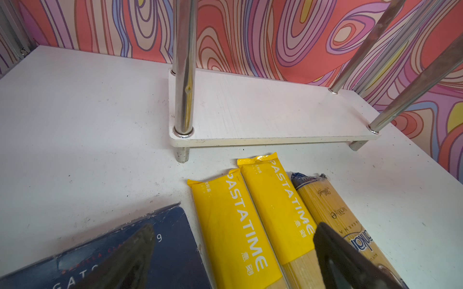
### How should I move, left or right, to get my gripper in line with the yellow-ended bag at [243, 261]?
Right, judging by the image.

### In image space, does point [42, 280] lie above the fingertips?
Nope.

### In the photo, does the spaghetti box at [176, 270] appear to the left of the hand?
Yep.

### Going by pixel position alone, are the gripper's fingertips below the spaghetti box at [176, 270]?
Nope.

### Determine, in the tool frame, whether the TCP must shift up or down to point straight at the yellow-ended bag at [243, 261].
The gripper should go down.

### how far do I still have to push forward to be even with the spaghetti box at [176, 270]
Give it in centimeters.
Something like 2.0 cm.

